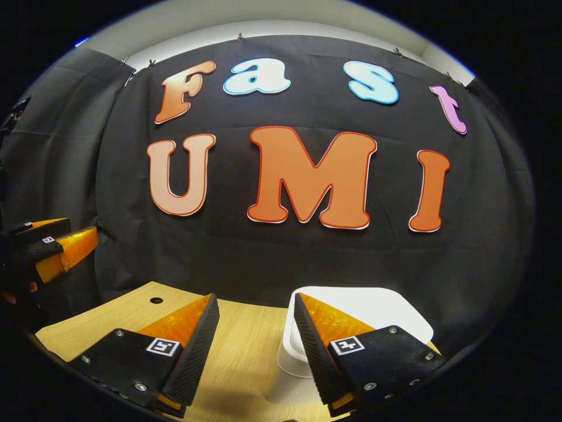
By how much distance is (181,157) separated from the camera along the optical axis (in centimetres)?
51.9

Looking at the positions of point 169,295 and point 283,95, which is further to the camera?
point 169,295

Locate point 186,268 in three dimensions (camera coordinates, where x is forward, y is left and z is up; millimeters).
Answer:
(597, 341, -239)

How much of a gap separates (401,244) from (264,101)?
64.1 cm

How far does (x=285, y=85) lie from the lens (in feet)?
1.47

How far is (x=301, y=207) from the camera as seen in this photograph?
50.3 cm

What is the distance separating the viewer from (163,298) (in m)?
0.54

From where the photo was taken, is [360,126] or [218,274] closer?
[360,126]

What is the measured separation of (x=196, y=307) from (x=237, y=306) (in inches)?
22.81

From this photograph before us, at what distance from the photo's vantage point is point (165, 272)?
2.032 ft

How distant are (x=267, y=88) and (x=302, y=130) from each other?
196mm

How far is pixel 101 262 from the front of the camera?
483 mm

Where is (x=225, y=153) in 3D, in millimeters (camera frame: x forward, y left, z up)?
(500, 153, 187)

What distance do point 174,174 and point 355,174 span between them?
545mm

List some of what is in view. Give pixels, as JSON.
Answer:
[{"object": "bin", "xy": [369, 311]}]

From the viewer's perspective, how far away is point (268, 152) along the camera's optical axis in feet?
1.58

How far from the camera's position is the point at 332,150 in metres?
0.46
